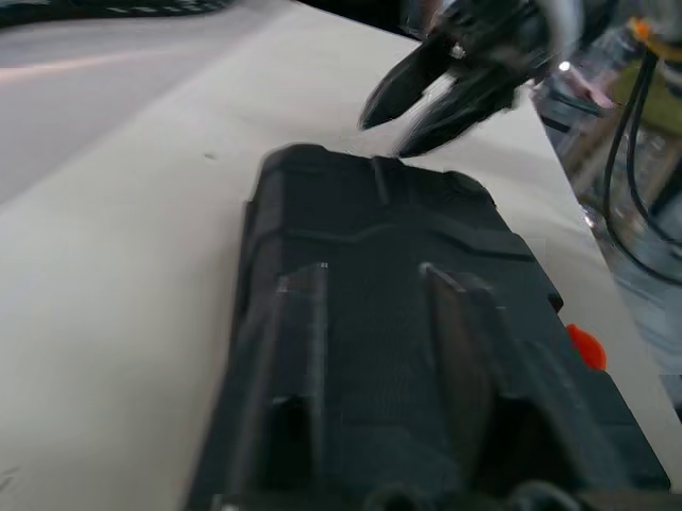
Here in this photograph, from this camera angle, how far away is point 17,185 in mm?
214

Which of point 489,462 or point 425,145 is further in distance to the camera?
point 425,145

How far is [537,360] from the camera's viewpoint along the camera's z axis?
0.064 meters

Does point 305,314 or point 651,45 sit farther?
point 651,45

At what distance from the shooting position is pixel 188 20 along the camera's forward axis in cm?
45.0

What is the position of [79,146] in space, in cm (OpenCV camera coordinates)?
(-15.7, -6.6, 25.1)

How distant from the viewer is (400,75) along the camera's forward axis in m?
0.245

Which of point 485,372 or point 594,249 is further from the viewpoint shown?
point 594,249

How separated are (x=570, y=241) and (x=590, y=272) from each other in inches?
1.30

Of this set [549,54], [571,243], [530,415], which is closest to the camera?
[530,415]

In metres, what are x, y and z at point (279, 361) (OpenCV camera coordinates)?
(-0.009, 0.015, 0.059)

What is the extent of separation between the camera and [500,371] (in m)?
0.062

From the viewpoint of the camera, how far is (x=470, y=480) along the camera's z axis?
6.5 cm

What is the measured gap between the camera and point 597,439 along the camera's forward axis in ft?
0.177

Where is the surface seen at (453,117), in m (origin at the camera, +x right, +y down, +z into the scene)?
(0.060, -0.074, 0.224)

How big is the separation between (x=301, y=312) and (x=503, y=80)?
21.6 centimetres

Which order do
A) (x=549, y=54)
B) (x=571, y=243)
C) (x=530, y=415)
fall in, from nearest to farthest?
(x=530, y=415), (x=549, y=54), (x=571, y=243)

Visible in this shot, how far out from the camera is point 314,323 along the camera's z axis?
0.217ft

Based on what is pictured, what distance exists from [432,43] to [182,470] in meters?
0.244

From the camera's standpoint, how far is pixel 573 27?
21.7cm

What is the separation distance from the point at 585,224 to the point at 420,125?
0.222m

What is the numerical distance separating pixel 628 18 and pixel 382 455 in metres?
0.288
